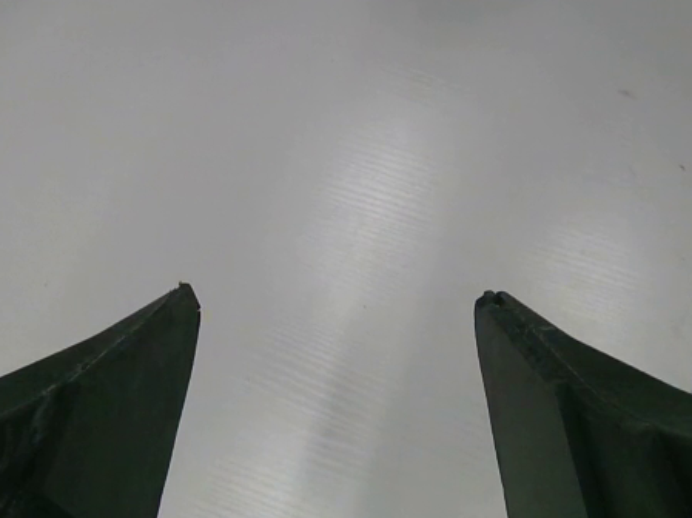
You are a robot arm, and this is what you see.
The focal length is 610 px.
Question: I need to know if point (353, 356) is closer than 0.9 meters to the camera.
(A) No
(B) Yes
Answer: B

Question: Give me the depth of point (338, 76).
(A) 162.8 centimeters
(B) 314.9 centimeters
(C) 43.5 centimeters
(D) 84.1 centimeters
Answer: C

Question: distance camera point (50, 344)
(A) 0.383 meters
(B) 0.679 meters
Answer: A

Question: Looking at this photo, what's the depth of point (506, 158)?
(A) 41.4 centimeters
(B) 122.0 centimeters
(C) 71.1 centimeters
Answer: A

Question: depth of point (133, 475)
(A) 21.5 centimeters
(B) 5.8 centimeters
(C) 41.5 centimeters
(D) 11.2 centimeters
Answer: D

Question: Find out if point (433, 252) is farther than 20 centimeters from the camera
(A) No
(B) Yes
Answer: B

